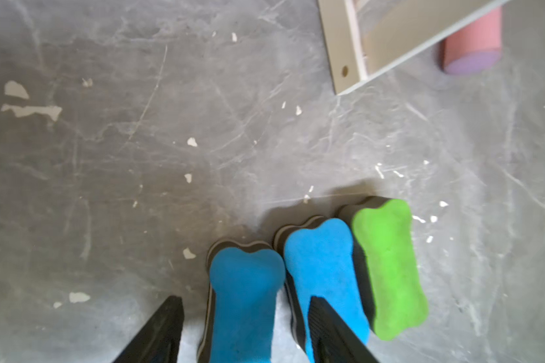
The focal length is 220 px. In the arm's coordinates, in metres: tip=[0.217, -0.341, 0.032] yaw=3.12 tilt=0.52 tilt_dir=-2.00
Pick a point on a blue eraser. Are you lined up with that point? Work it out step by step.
Blue eraser: pixel (245, 267)
Spot straight below the gripper: (238, 299)
Error right in the image ≈ 0.004 m
Error up in the image ≈ 0.015 m
Image right, in the arm's axes = (cos(yaw), sin(yaw)) = (cos(3.12), sin(3.12)) = (-1.000, 0.022)
Image up, in the arm's axes = (-sin(yaw), cos(yaw)) = (-0.022, -1.000)
Move = error right · image right + error up · image up = 0.004 · (-1.000, 0.022) + 0.015 · (-0.022, -1.000) = (-0.004, -0.015) m
Goal = tip + move = (0.217, -0.341) + (-0.004, -0.015) = (0.213, -0.356) m
Length of the move = √((-0.004)² + (-0.015)²) = 0.016 m
Lined up (within 0.02 m)? 0.016 < 0.02, so yes
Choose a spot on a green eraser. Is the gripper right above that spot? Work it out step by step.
Green eraser: pixel (388, 263)
Spot straight below the gripper: (238, 299)
Error right in the image ≈ 0.083 m
Error up in the image ≈ 0.011 m
Image right, in the arm's axes = (cos(yaw), sin(yaw)) = (cos(3.12), sin(3.12)) = (-1.000, 0.022)
Image up, in the arm's axes = (-sin(yaw), cos(yaw)) = (-0.022, -1.000)
Move = error right · image right + error up · image up = 0.083 · (-1.000, 0.022) + 0.011 · (-0.022, -1.000) = (-0.083, -0.009) m
Goal = tip + move = (0.217, -0.341) + (-0.083, -0.009) = (0.134, -0.350) m
Length of the move = √((-0.083)² + (-0.009)²) = 0.083 m
Lined up (within 0.02 m)? 0.083 ≥ 0.02, so no
